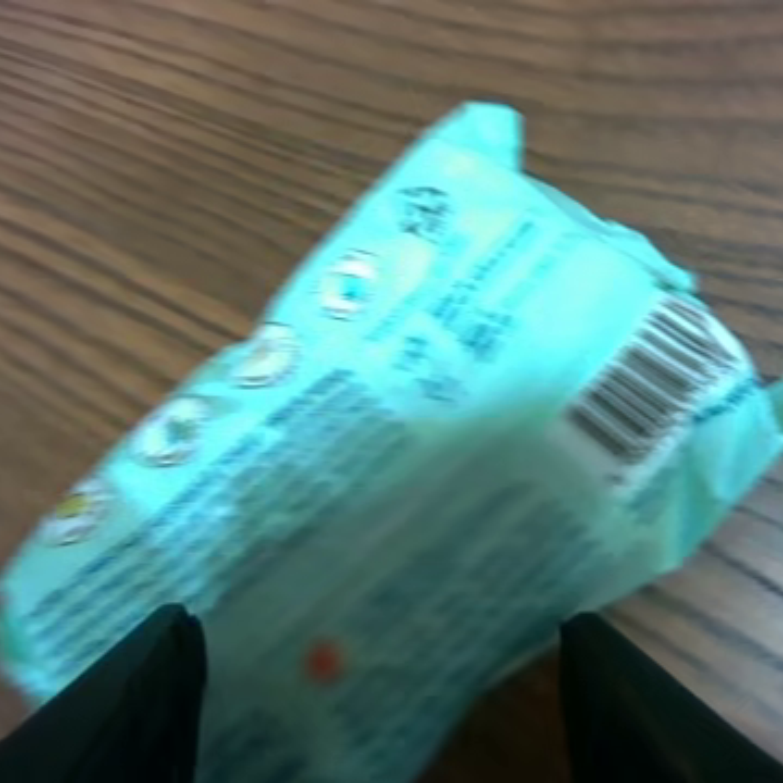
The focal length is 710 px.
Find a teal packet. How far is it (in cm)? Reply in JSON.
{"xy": [483, 427], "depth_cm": 10.3}
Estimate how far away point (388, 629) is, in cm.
9.6
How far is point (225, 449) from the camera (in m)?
0.11
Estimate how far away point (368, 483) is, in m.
0.10
